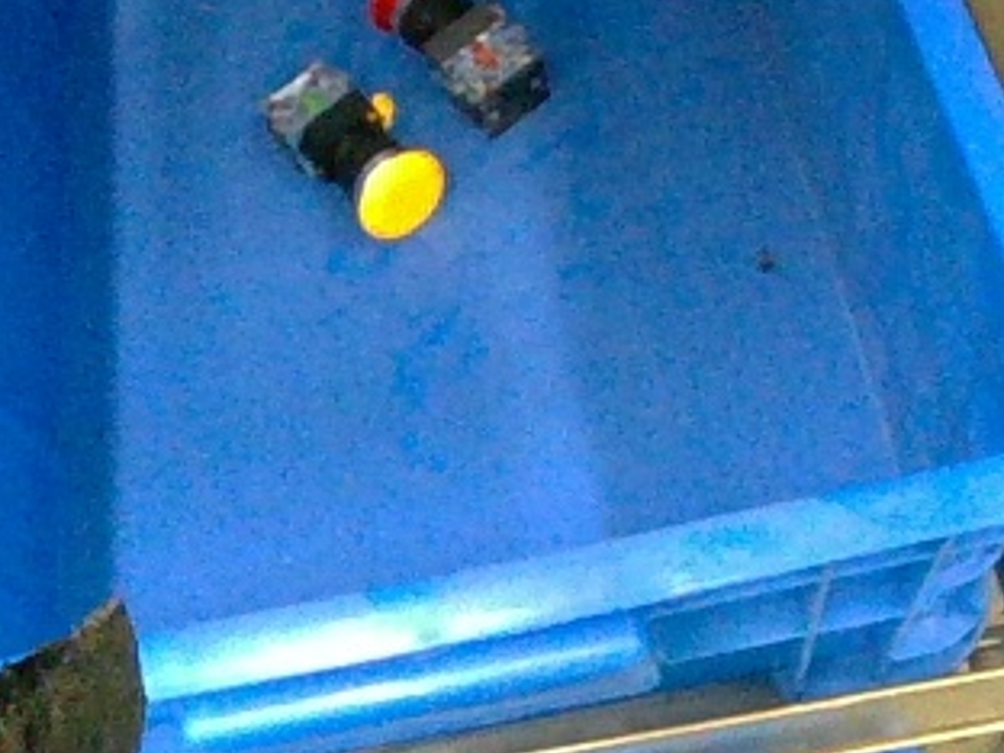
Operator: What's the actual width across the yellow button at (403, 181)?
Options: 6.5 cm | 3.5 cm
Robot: 3.5 cm
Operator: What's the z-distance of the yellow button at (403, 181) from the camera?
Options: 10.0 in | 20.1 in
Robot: 20.1 in
